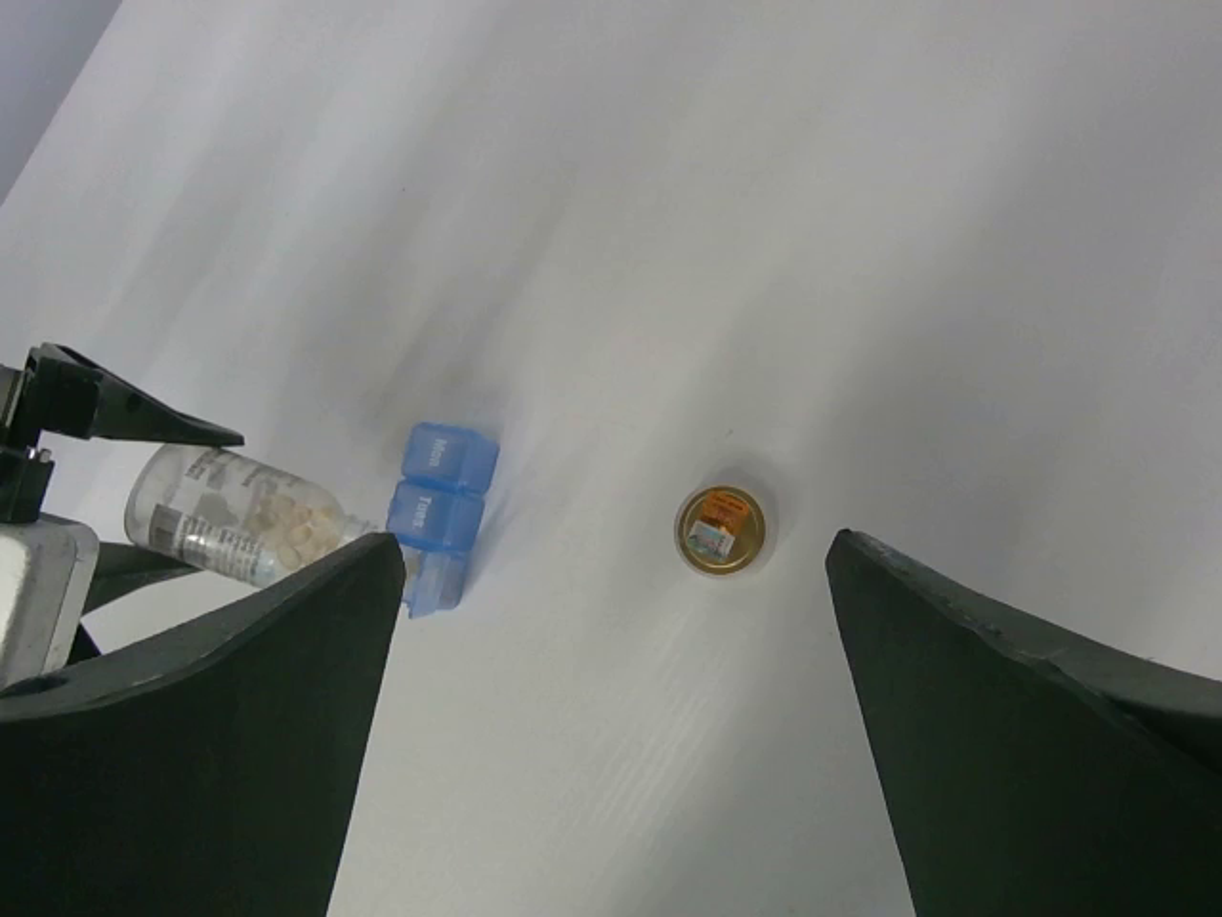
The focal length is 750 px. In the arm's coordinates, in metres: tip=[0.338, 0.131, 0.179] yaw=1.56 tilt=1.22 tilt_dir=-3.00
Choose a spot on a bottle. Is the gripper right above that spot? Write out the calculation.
Bottle: at (235, 516)
Spot straight below the gripper: (784, 619)
Gap right in the picture: about -0.204 m
Gap up in the picture: about 0.043 m
Picture right, in the arm's axes = (cos(yaw), sin(yaw)) = (cos(1.56), sin(1.56)) = (0.011, 1.000)
Picture up, in the arm's axes = (-sin(yaw), cos(yaw)) = (-1.000, 0.011)
Move = gap right * picture right + gap up * picture up = -0.204 * (0.011, 1.000) + 0.043 * (-1.000, 0.011) = (-0.045, -0.204) m
Goal = tip + move = (0.338, 0.131) + (-0.045, -0.204) = (0.293, -0.073) m
Distance to move = sqrt((-0.045)^2 + (-0.204)^2) = 0.209 m
Lined up (within 0.02 m)? 0.209 >= 0.02, so no
